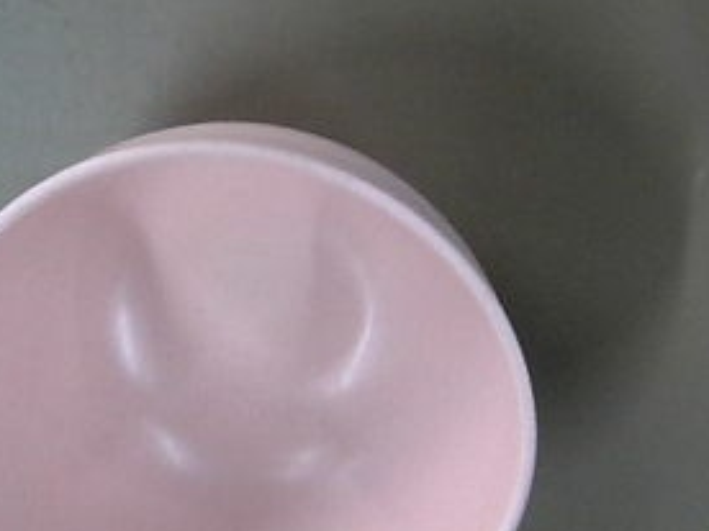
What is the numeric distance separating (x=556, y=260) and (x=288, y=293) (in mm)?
61

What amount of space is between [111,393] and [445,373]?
7.9 cm

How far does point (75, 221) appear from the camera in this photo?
0.836 ft

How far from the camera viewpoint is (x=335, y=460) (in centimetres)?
28.5

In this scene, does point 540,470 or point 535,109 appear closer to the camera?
point 535,109

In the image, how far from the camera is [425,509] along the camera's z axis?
26.2 centimetres

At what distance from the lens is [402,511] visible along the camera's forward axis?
0.878 feet

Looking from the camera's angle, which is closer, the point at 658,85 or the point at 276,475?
the point at 658,85

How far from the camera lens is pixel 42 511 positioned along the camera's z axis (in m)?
0.262

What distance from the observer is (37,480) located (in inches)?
10.33

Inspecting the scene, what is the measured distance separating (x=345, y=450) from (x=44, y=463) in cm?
6.9

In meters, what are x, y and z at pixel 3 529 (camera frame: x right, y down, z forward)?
(-0.073, 0.055, 0.253)

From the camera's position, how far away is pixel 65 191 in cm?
22.0

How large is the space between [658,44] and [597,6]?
0.015 meters

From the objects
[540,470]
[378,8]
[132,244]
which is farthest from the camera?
[540,470]

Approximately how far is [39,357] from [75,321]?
1.2cm

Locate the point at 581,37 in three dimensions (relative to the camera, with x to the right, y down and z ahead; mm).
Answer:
(48, -48, 247)

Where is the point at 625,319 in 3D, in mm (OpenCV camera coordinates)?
(62, 12, 274)

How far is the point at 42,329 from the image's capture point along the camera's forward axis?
26.2cm

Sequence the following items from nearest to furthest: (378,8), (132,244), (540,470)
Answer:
1. (378,8)
2. (132,244)
3. (540,470)

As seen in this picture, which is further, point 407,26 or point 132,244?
point 132,244

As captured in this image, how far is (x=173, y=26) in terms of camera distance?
25.3 cm

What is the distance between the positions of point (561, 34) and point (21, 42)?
116mm
